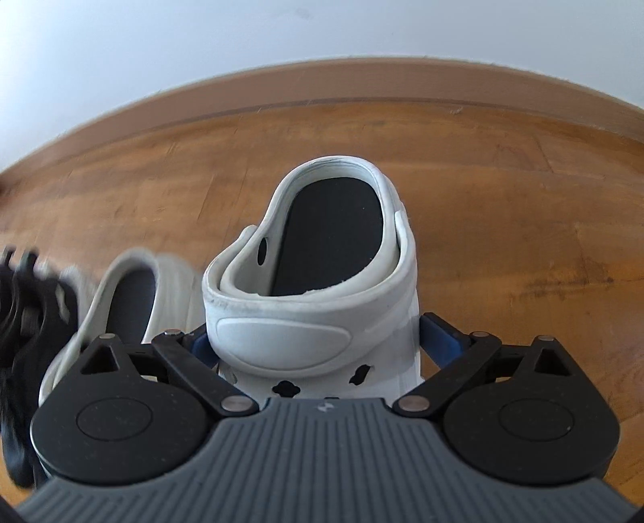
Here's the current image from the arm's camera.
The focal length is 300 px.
depth to the spot at x=270, y=347	9 cm.
depth to the spot at x=390, y=167	30 cm.
depth to the spot at x=81, y=225	34 cm.
depth to the spot at x=166, y=364	7 cm.
depth to the spot at x=527, y=444	4 cm.
depth to the spot at x=183, y=241	28 cm.
